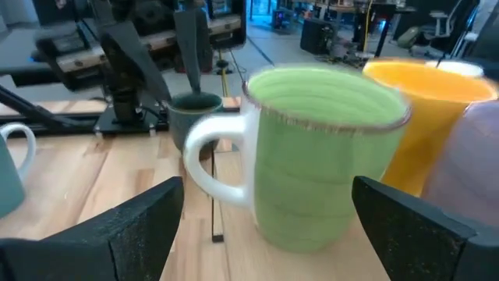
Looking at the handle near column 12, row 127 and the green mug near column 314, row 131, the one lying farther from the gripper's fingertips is the handle.
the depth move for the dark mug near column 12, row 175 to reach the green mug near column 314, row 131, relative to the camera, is closer
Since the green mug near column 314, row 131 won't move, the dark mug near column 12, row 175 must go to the right in the image to meet it.
